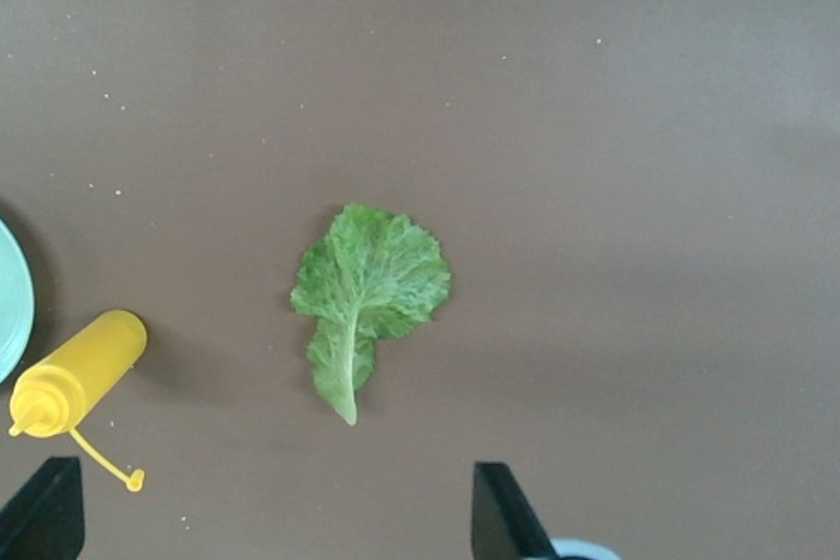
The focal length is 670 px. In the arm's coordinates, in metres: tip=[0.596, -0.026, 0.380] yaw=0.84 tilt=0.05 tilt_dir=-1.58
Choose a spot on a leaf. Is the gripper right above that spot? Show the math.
Leaf: pixel (375, 279)
Spot straight below the gripper: (326, 239)
Offset right in the image ≈ 0.039 m
Offset up in the image ≈ -0.030 m
Image right, in the arm's axes = (cos(yaw), sin(yaw)) = (cos(0.84), sin(0.84)) = (0.667, 0.745)
Image up, in the arm's axes = (-sin(yaw), cos(yaw)) = (-0.745, 0.667)
Move = offset right × image right + offset up × image up = 0.039 × (0.667, 0.745) + (-0.030) × (-0.745, 0.667) = (0.048, 0.009) m
Goal = tip + move = (0.596, -0.026) + (0.048, 0.009) = (0.644, -0.017) m
Distance to move = √(0.048² + 0.009²) = 0.049 m
Lined up (within 0.02 m)? 0.049 ≥ 0.02, so no
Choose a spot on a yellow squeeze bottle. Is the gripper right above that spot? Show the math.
Yellow squeeze bottle: pixel (57, 390)
Spot straight below the gripper: (326, 239)
Offset right in the image ≈ -0.163 m
Offset up in the image ≈ -0.071 m
Image right, in the arm's axes = (cos(yaw), sin(yaw)) = (cos(0.84), sin(0.84)) = (0.667, 0.745)
Image up, in the arm's axes = (-sin(yaw), cos(yaw)) = (-0.745, 0.667)
Move = offset right × image right + offset up × image up = -0.163 × (0.667, 0.745) + (-0.071) × (-0.745, 0.667) = (-0.056, -0.169) m
Goal = tip + move = (0.596, -0.026) + (-0.056, -0.169) = (0.540, -0.195) m
Distance to move = √((-0.056)² + (-0.169)²) = 0.178 m
Lined up (within 0.02 m)? 0.178 ≥ 0.02, so no
